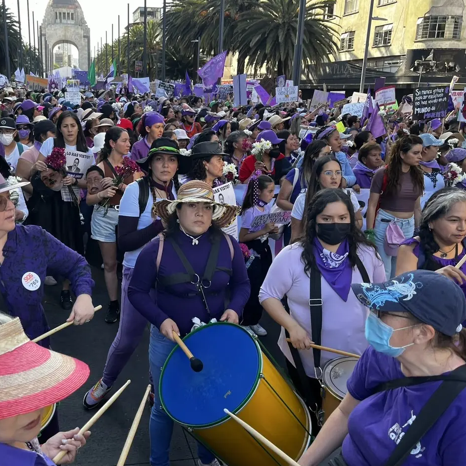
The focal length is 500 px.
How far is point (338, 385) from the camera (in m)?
2.783
